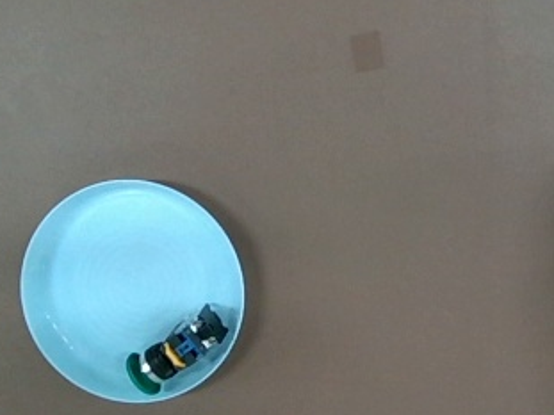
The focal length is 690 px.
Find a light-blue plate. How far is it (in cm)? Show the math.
Position in the image: (127, 259)
Edge pixels: (20, 291), (243, 291)
Span in pixels = 243 - 20 = 223 px
True span ≈ 18.6 cm
Depth = focal length × true span / span in pixels = 690 × 18.6 / 223 = 57.6 cm
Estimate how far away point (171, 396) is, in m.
0.581
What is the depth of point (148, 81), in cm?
56.0
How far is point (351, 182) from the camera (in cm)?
55.8
